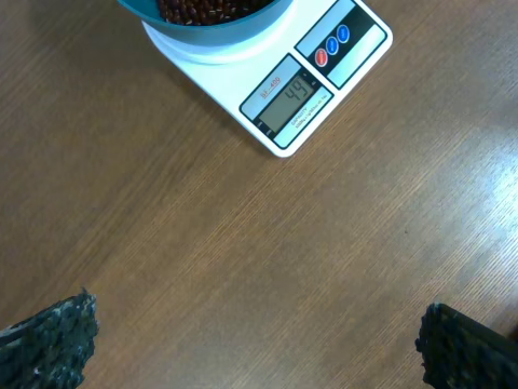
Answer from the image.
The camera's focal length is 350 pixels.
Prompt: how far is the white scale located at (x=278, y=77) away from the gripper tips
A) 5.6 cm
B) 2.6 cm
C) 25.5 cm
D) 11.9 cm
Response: C)

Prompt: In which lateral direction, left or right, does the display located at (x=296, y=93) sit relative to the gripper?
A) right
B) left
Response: A)

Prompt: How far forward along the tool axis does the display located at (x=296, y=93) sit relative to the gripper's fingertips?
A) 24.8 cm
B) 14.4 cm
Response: A)

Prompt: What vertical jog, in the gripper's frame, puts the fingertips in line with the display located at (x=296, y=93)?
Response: 1.7 cm up

